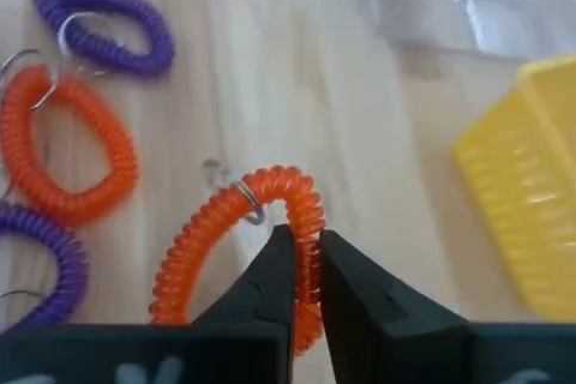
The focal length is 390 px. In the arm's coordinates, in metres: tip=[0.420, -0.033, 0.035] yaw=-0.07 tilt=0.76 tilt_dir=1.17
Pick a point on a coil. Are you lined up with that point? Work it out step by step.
Coil: pixel (301, 217)
Where the gripper would land, going straight down: (258, 265)
Offset right in the image: about -0.003 m
Offset up in the image: about 0.006 m
Image right, in the arm's axes = (cos(yaw), sin(yaw)) = (cos(-0.07), sin(-0.07)) = (0.998, -0.070)
Image up, in the arm's axes = (-sin(yaw), cos(yaw)) = (0.070, 0.998)
Move = offset right * image right + offset up * image up = -0.003 * (0.998, -0.070) + 0.006 * (0.070, 0.998) = (-0.003, 0.006) m
New position = tip + move = (0.420, -0.033) + (-0.003, 0.006) = (0.417, -0.027) m
Distance to move = sqrt((-0.003)^2 + 0.006^2) = 0.007 m
Lined up (within 0.02 m)? 0.007 < 0.02, so yes
